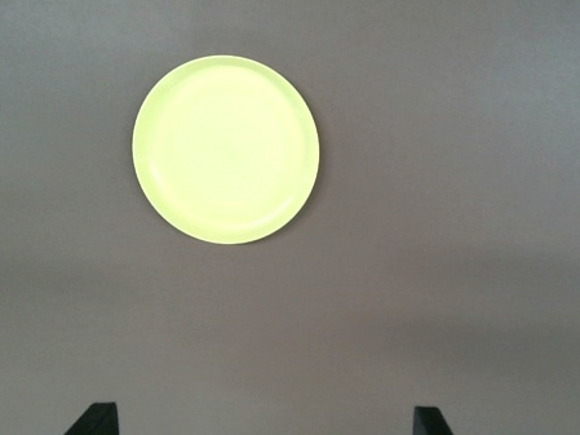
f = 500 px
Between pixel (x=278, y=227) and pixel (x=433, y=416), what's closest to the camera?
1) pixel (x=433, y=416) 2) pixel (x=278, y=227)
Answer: 1
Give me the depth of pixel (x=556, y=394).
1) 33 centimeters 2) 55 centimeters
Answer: 2
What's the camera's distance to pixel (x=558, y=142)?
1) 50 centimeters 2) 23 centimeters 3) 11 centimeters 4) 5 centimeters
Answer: 1
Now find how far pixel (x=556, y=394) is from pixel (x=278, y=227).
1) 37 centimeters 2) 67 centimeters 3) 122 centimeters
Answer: 1
